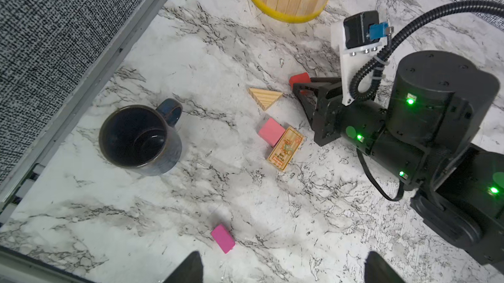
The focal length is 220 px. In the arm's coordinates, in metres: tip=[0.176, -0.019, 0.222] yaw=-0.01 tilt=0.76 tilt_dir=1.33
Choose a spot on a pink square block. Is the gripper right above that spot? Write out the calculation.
Pink square block: at (222, 236)
Spot straight below the gripper: (245, 222)
Offset right in the picture ≈ -0.030 m
Offset up in the picture ≈ -0.012 m
Picture right, in the arm's axes = (cos(yaw), sin(yaw)) = (cos(-0.01), sin(-0.01)) = (1.000, -0.010)
Picture up, in the arm's axes = (-sin(yaw), cos(yaw)) = (0.010, 1.000)
Move = offset right · picture right + offset up · picture up = -0.030 · (1.000, -0.010) + (-0.012) · (0.010, 1.000) = (-0.030, -0.012) m
Target = tip + move = (0.176, -0.019) + (-0.030, -0.012) = (0.146, -0.031) m
Distance to move = √((-0.030)² + (-0.012)²) = 0.032 m
Lined up (within 0.02 m)? 0.032 ≥ 0.02, so no
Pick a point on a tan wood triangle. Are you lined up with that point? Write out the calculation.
Tan wood triangle: at (265, 97)
Spot straight below the gripper: (245, 222)
Offset right in the picture ≈ 0.023 m
Offset up in the picture ≈ 0.170 m
Picture right, in the arm's axes = (cos(yaw), sin(yaw)) = (cos(-0.01), sin(-0.01)) = (1.000, -0.010)
Picture up, in the arm's axes = (-sin(yaw), cos(yaw)) = (0.010, 1.000)
Move = offset right · picture right + offset up · picture up = 0.023 · (1.000, -0.010) + 0.170 · (0.010, 1.000) = (0.025, 0.170) m
Target = tip + move = (0.176, -0.019) + (0.025, 0.170) = (0.201, 0.151) m
Distance to move = √(0.025² + 0.170²) = 0.172 m
Lined up (within 0.02 m)? 0.172 ≥ 0.02, so no
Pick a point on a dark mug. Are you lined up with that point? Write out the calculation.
Dark mug: at (139, 139)
Spot straight below the gripper: (245, 222)
Offset right in the picture ≈ -0.140 m
Offset up in the picture ≈ 0.098 m
Picture right, in the arm's axes = (cos(yaw), sin(yaw)) = (cos(-0.01), sin(-0.01)) = (1.000, -0.010)
Picture up, in the arm's axes = (-sin(yaw), cos(yaw)) = (0.010, 1.000)
Move = offset right · picture right + offset up · picture up = -0.140 · (1.000, -0.010) + 0.098 · (0.010, 1.000) = (-0.139, 0.099) m
Target = tip + move = (0.176, -0.019) + (-0.139, 0.099) = (0.037, 0.080) m
Distance to move = √((-0.139)² + 0.099²) = 0.171 m
Lined up (within 0.02 m)? 0.171 ≥ 0.02, so no
